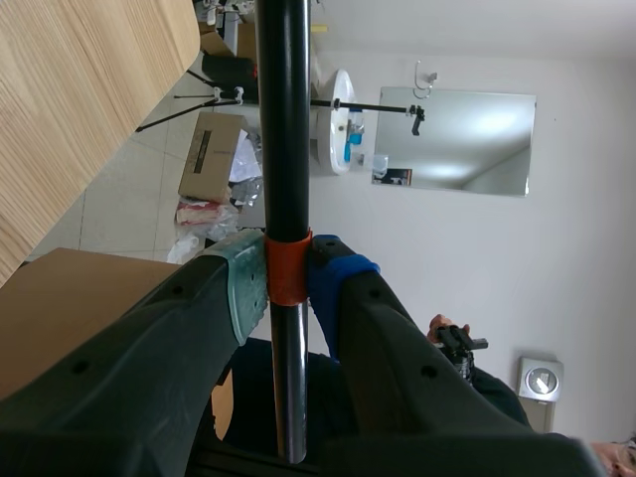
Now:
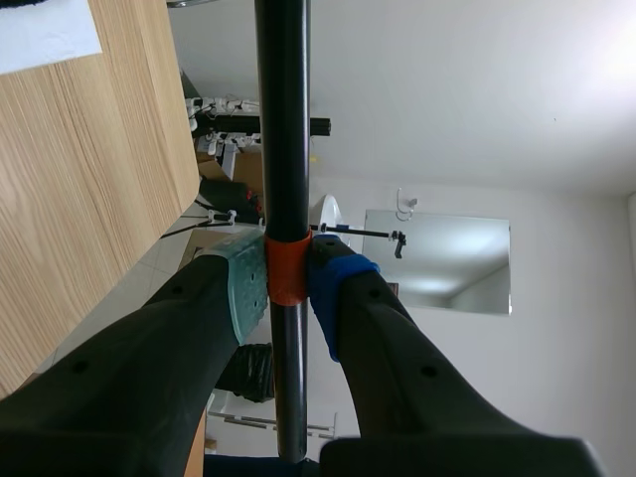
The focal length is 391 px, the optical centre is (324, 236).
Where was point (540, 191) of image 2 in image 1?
[575, 62]
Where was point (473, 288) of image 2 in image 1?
[490, 172]
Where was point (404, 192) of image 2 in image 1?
[424, 65]
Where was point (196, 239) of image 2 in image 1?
[204, 123]
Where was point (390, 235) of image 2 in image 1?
[407, 109]
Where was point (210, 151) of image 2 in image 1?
[209, 21]
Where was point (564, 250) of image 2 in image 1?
[592, 130]
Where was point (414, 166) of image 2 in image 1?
[437, 35]
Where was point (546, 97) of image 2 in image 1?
out of view
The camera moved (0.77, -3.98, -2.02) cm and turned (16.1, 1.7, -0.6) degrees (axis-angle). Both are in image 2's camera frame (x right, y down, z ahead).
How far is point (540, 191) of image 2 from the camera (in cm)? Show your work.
Same point in image 1: (575, 62)
Lens distortion: small
Corrected for the turn = (575, 62) rotated by (-16.1, -1.7, 0.6) degrees = (542, 186)
Parallax in y = 186 - 191 = -5 px, too small to triangulate
Depth ~ 249.2 cm
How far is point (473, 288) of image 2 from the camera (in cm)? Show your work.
Same point in image 1: (490, 172)
Lens distortion: small
Corrected for the turn = (490, 172) rotated by (-16.1, -1.7, 0.6) degrees = (476, 284)
Parallax in y = 284 - 288 = -4 px, too small to triangulate
Depth ~ 243.1 cm
